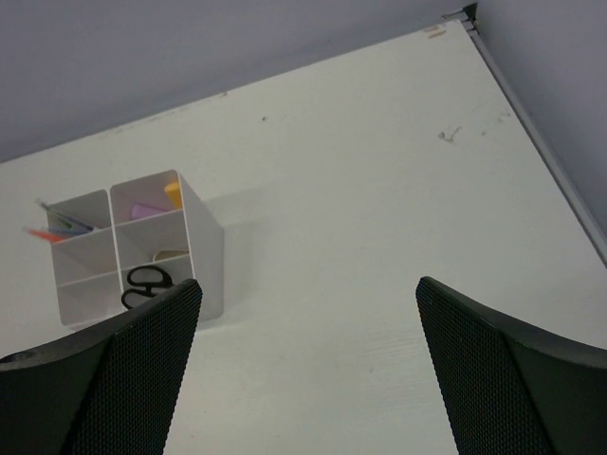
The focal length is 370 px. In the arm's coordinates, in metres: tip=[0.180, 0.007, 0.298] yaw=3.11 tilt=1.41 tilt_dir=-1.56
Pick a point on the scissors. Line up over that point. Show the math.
Scissors: pixel (153, 277)
Going straight down, the gripper lands at: (386, 383)
Gap right in the picture ≈ -0.259 m
Gap up in the picture ≈ 0.120 m
Picture right, in the arm's axes = (cos(yaw), sin(yaw)) = (cos(3.11), sin(3.11)) = (-1.000, 0.032)
Picture up, in the arm's axes = (-sin(yaw), cos(yaw)) = (-0.032, -1.000)
Move = gap right × picture right + gap up × picture up = -0.259 × (-1.000, 0.032) + 0.120 × (-0.032, -1.000) = (0.255, -0.128) m
Goal = tip + move = (0.180, 0.007) + (0.255, -0.128) = (0.435, -0.121) m
Distance to move = √(0.255² + (-0.128)²) = 0.285 m
Already lined up (within 0.02 m)? 0.285 ≥ 0.02, so no
